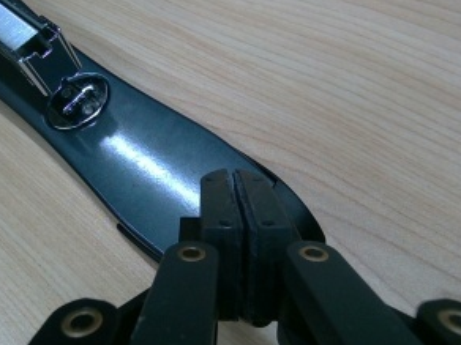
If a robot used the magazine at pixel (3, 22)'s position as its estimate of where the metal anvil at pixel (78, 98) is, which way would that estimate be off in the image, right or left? left
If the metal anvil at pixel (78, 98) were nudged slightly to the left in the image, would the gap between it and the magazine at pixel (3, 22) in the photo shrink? yes
